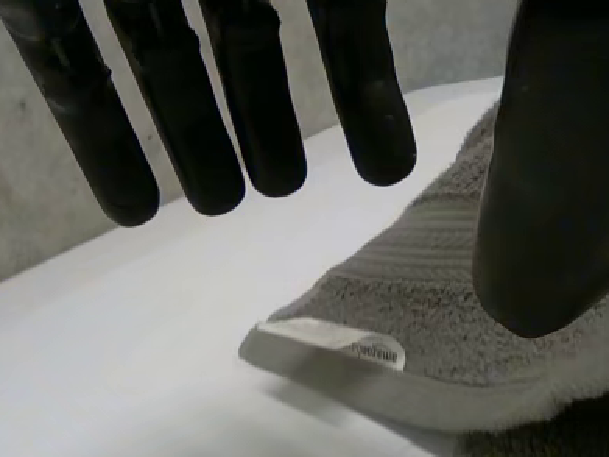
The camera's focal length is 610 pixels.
Is the spot at pixel 55,432 in front of the spot at pixel 47,209, as seen from the camera? True or false?
Answer:
True
Determine the distance from the spot at pixel 116,353 to the spot at pixel 187,317.
Answer:
About 48 mm, straight-line.
Figure out whether the spot at pixel 116,244 or the spot at pixel 53,428 is nearer the camera.
Answer:
The spot at pixel 53,428 is closer.
How far is the spot at pixel 458,119 from me, looking through this camera?
Answer:
Roughly 746 mm.
Report the depth value at the spot at pixel 187,317.
Answer:
391 mm from the camera.
More than 700 mm between the camera and the spot at pixel 116,353? True or false?
Answer:
False
dist the spot at pixel 47,209 to the spot at pixel 55,432?
Answer:
Around 387 mm, point to point.
What's the 3D distance the spot at pixel 53,428 to the spot at pixel 116,244?
Answer:
Somewhere around 326 mm.
